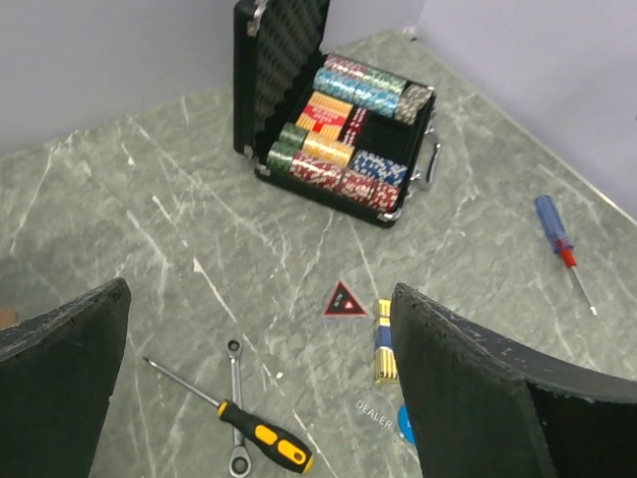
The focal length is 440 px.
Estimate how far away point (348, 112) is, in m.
0.68
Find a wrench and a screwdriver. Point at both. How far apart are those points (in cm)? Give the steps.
Wrench: pixel (232, 347), depth ~ 48.7 cm
Screwdriver: pixel (552, 224), depth ~ 62.3 cm
Offset in the image plane ~ 46.5 cm
Depth offset = 62.3 - 48.7 = 13.6 cm
Distance = sqrt(offset in the image plane**2 + depth offset**2) = sqrt(46.5**2 + 13.6**2) = 48.4 cm
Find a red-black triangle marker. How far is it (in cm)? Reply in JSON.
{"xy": [342, 306], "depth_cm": 52.7}
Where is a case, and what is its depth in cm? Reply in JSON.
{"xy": [279, 16], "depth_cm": 49.3}
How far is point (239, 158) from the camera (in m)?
0.64
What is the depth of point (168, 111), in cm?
67.9
